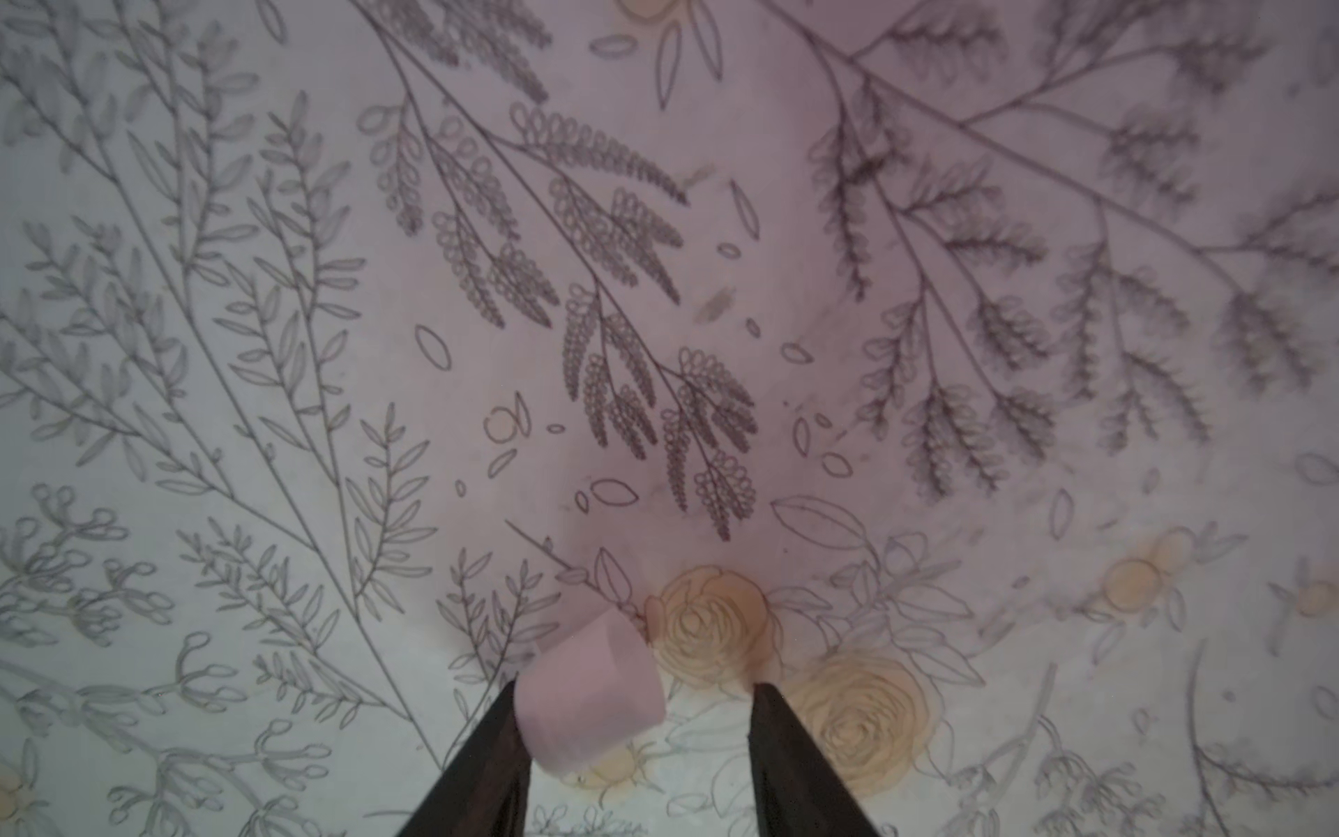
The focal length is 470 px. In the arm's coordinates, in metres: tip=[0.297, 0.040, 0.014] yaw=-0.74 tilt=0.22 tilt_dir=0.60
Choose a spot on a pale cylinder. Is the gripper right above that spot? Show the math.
Pale cylinder: at (592, 695)
Going straight down, the gripper lands at: (652, 682)
Offset right in the image ≈ -0.011 m
Offset up in the image ≈ 0.013 m, after correcting for the viewing angle (in raw pixels, the point is below the landing spot)
Image right, in the arm's axes = (cos(yaw), sin(yaw)) = (cos(-0.74), sin(-0.74)) = (0.738, -0.674)
Image up, in the arm's axes = (-sin(yaw), cos(yaw)) = (0.674, 0.738)
Move = offset right × image right + offset up × image up = -0.011 × (0.738, -0.674) + 0.013 × (0.674, 0.738) = (0.001, 0.017) m
Goal = tip + move = (0.297, 0.040) + (0.001, 0.017) = (0.298, 0.057) m
Distance to move = √(0.001² + 0.017²) = 0.017 m
Lined up (within 0.02 m)? 0.017 < 0.02, so yes
